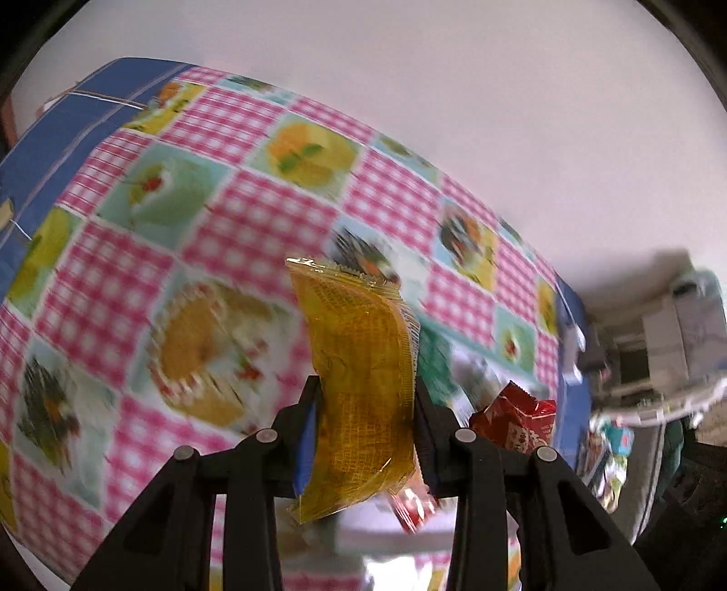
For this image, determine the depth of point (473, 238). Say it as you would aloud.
fifteen inches
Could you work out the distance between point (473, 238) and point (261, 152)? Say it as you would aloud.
twelve inches
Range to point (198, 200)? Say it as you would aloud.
nine inches
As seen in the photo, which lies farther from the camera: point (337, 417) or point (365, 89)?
point (365, 89)
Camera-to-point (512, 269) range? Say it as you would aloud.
sixteen inches
